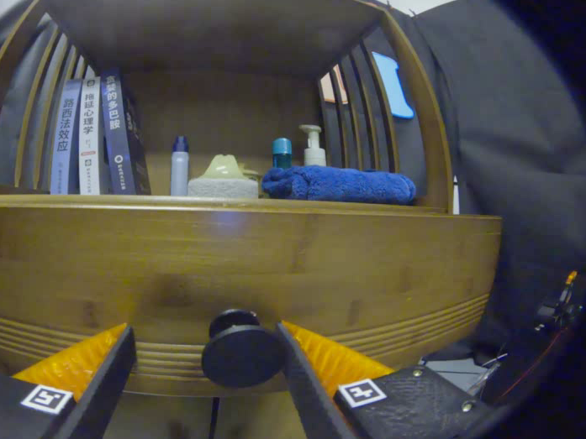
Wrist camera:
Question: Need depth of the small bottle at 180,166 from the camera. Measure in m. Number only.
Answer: 0.438

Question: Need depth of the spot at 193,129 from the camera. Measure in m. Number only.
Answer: 0.533

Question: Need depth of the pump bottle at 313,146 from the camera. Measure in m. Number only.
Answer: 0.539

